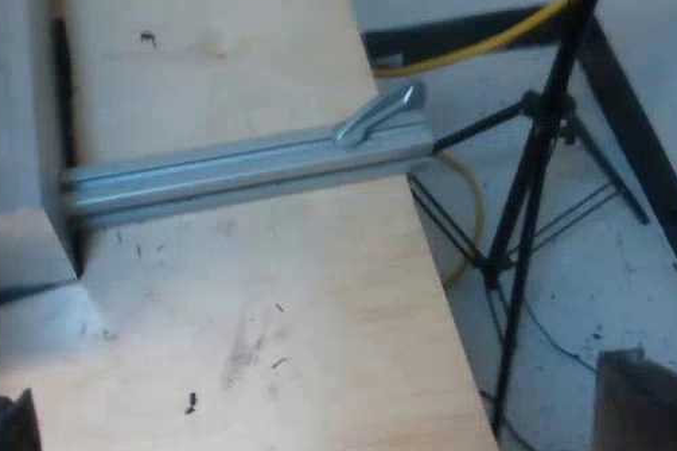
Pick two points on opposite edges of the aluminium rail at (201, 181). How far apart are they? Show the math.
Physical size ≈ 23.4 cm
Opposite edges: (74, 216), (424, 121)
Size in the image = sqrt((424 - 74)^2 + (216 - 121)^2) = 363 px
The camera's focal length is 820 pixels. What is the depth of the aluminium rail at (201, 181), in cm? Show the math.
Depth = focal length * physical size / size in the image = 820 * 23.4 / 363 = 52.9 cm
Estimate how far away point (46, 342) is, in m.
0.491
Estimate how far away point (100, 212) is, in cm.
52.3
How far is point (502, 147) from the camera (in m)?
1.559
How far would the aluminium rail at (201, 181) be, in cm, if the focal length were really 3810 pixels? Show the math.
Depth = focal length * physical size / size in the image = 3810 * 23.4 / 363 = 245.6 cm
